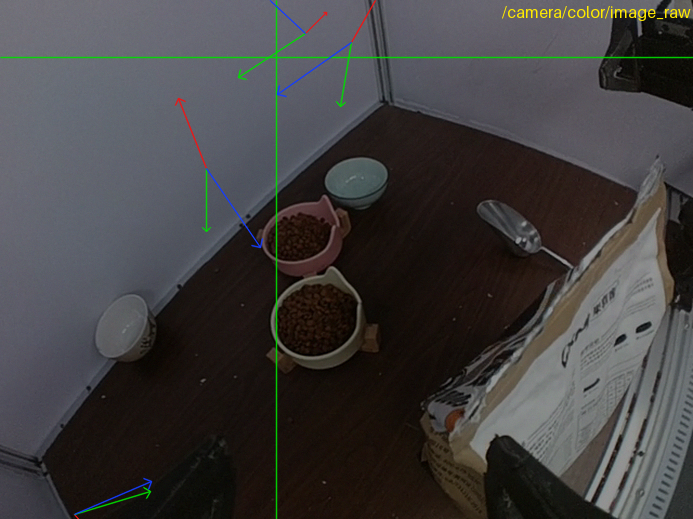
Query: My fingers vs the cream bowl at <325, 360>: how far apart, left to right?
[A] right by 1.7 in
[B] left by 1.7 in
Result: [B]
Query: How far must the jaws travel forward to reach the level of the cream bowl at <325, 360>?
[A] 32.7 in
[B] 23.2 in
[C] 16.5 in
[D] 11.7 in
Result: [D]
